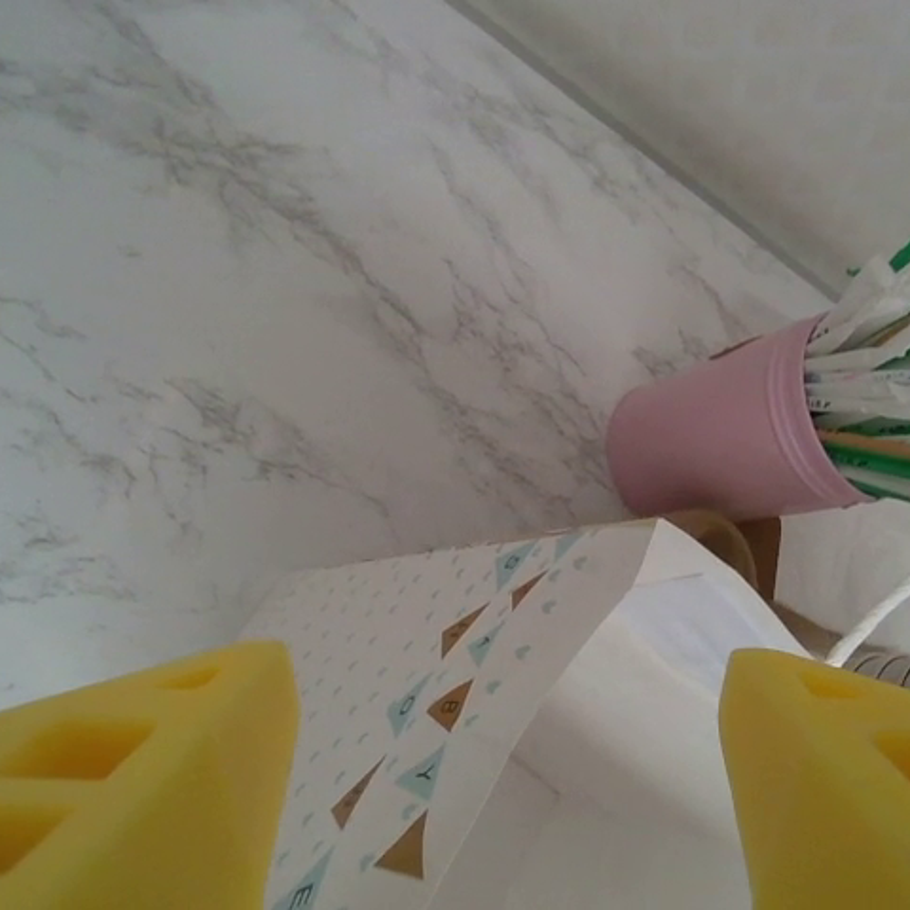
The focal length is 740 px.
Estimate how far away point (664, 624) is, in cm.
19.5
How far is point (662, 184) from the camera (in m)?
0.588
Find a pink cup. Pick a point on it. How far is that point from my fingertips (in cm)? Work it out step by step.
Where the fingertips would meet: pixel (511, 685), depth ≈ 9.5 cm
Pink cup: pixel (719, 435), depth ≈ 42.2 cm
Ahead = object depth - fingertip depth = 42.2 - 9.5 = 32.7 cm
Right of the fingertips ≈ 12.3 cm
Down from the fingertips ≈ -4.0 cm
Straight-line distance = sqrt(ahead^2 + right^2 + down^2) = sqrt(32.7^2 + 12.3^2 + (-4.0)^2) = 35.2 cm
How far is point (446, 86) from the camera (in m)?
0.493
